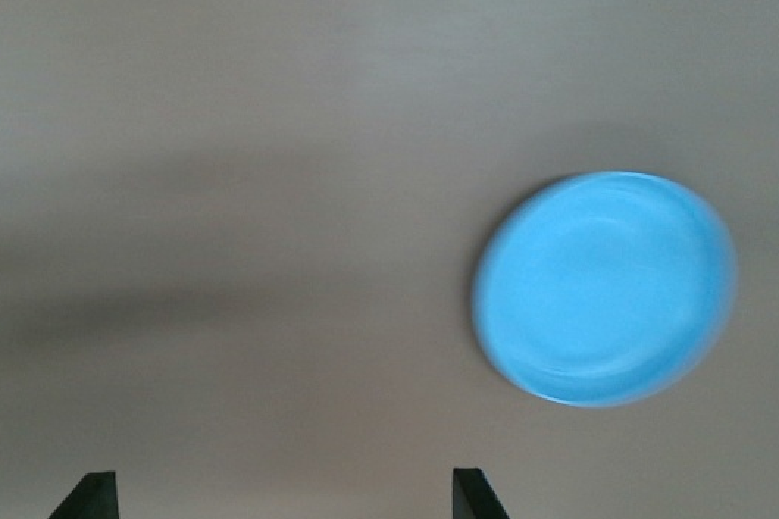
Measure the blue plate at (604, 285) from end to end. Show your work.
Real size ~ 19.7 cm
Opposite edges: (566, 403), (642, 174)
Size in pixels = sqrt((642 - 566)**2 + (403 - 174)**2) = 241 px
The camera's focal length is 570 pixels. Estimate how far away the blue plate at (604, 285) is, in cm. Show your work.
Depth = focal length * real size / size in pixels = 570 * 19.7 / 241 = 46.6 cm
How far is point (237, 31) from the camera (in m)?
0.415
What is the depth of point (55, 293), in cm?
47.5
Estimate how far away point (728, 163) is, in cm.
44.4
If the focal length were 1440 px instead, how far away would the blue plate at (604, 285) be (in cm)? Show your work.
Depth = focal length * real size / size in pixels = 1440 * 19.7 / 241 = 117.7 cm
